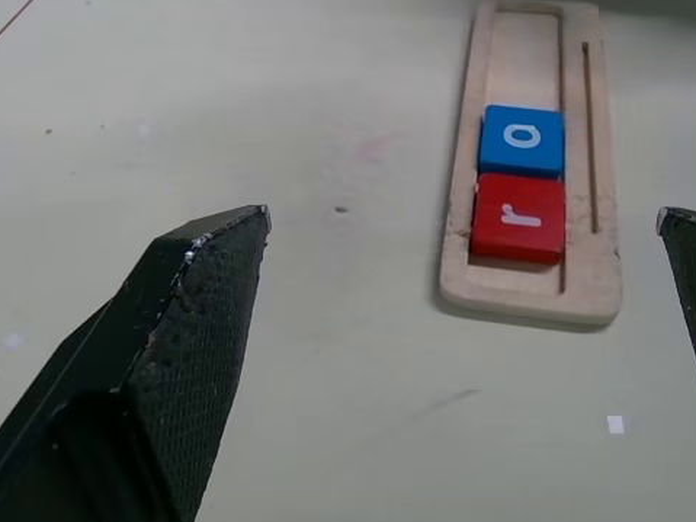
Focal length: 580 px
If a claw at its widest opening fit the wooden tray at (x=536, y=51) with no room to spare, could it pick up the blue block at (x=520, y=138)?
Yes.
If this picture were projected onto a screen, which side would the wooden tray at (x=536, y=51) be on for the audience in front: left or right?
Right.
